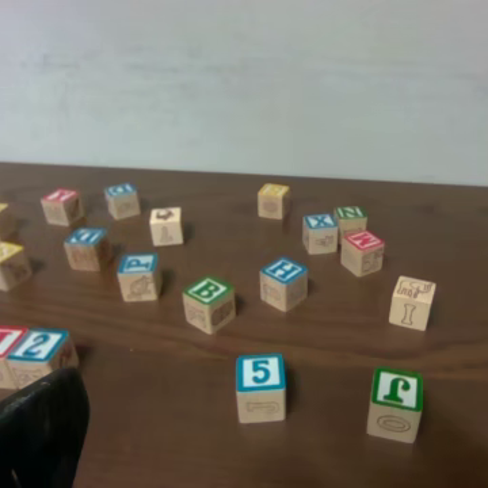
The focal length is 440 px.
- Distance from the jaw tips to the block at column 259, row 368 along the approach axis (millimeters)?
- 148 mm
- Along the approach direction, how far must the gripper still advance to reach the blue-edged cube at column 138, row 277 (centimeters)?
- 24.9 cm
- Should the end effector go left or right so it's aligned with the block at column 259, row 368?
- left
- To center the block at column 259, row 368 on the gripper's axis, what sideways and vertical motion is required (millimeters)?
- left by 26 mm, then down by 117 mm
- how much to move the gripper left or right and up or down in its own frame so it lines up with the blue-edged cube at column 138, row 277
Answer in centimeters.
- left by 13.6 cm, then down by 10.8 cm
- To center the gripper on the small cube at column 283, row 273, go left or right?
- left
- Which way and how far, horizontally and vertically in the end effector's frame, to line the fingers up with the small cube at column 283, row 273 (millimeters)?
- left by 14 mm, then down by 105 mm
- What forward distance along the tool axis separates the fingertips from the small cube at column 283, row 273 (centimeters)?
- 25.1 cm
